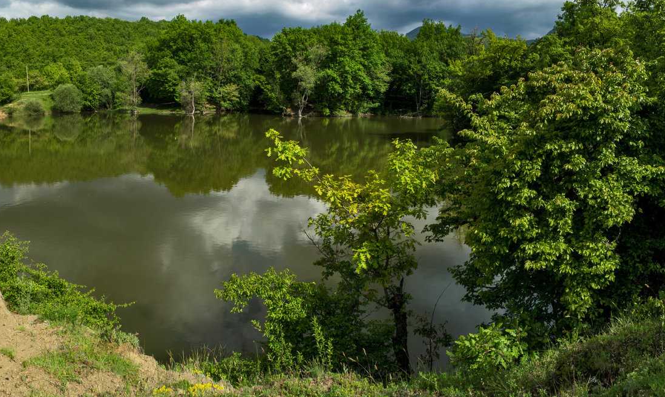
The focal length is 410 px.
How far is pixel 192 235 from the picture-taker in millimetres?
16667

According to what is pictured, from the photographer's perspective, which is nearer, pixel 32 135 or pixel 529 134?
pixel 529 134

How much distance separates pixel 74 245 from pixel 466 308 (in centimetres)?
1380

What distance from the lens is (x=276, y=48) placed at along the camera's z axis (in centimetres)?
6646

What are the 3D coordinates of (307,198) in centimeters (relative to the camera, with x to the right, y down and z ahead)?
(-131, 1, 2185)

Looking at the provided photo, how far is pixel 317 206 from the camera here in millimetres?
20466

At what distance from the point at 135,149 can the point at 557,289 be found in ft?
115

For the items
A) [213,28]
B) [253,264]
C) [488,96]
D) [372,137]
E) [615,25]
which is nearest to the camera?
[253,264]

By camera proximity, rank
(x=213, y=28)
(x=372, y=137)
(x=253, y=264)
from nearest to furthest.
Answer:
(x=253, y=264) < (x=372, y=137) < (x=213, y=28)

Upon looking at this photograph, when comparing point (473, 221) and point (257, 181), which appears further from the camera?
point (257, 181)

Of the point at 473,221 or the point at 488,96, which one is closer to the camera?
the point at 473,221

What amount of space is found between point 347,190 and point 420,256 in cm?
589

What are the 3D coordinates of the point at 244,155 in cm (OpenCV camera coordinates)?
(-724, -358, 3414)

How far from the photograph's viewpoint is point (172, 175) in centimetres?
2713

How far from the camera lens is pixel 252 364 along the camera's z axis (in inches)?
331

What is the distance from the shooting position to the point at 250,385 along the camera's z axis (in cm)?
737

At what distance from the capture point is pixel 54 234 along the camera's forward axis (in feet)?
53.2

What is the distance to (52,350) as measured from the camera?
7693mm

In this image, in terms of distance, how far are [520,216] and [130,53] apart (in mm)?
75014

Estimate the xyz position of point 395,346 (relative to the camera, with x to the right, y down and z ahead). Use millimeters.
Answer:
(1411, 3313, 9324)

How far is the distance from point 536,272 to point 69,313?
10.6 metres

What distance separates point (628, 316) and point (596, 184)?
7.86 ft

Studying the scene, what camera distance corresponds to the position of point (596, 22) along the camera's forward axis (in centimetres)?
2387
